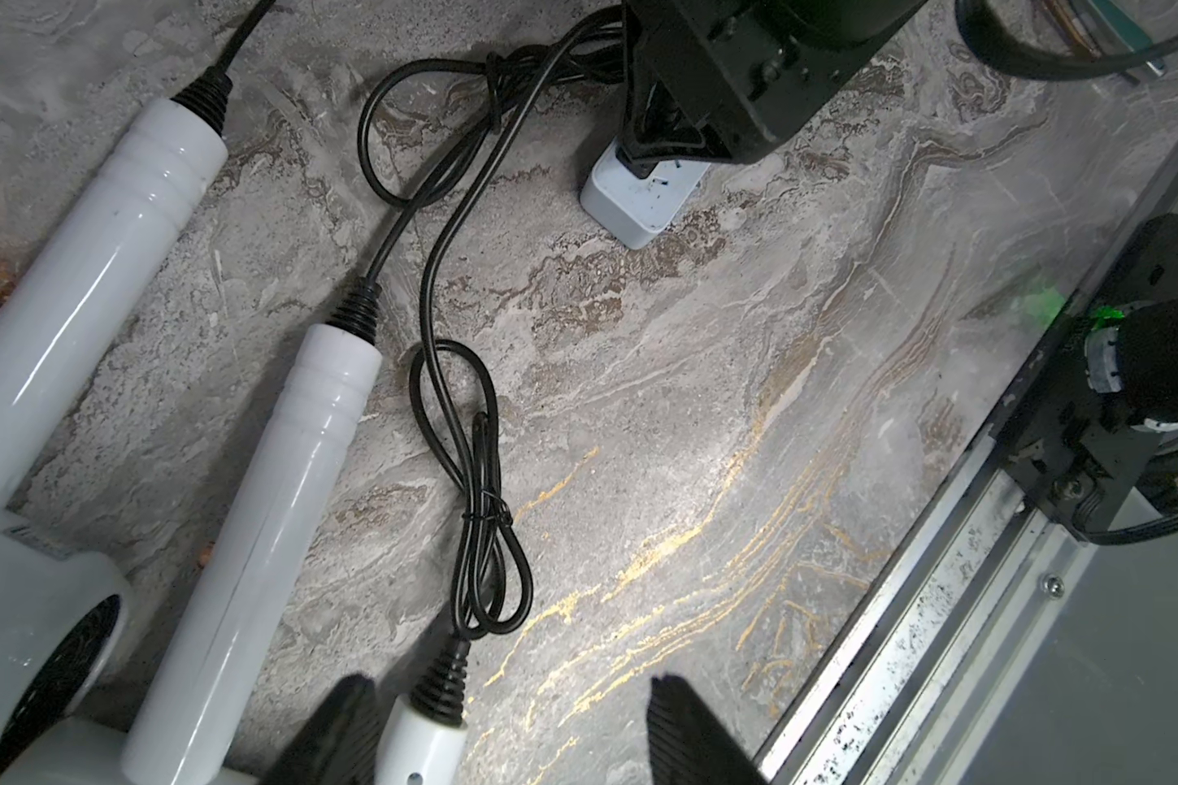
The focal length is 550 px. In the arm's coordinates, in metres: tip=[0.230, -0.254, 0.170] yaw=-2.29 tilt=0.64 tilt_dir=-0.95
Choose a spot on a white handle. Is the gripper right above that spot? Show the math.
White handle: pixel (195, 703)
Where the gripper would land: (461, 577)
Error right in the picture: about -0.096 m
Error up in the picture: about -0.033 m
Picture right, in the arm's axes = (cos(yaw), sin(yaw)) = (cos(-2.29), sin(-2.29)) = (-0.659, -0.752)
Picture up, in the arm's axes = (-sin(yaw), cos(yaw)) = (0.752, -0.659)
Move = error right * picture right + error up * picture up = -0.096 * (-0.659, -0.752) + (-0.033) * (0.752, -0.659) = (0.038, 0.094) m
Target = tip + move = (0.230, -0.254) + (0.038, 0.094) = (0.268, -0.160) m
Distance to move = sqrt(0.038^2 + 0.094^2) = 0.101 m
Lined up (within 0.02 m)? 0.101 >= 0.02, so no
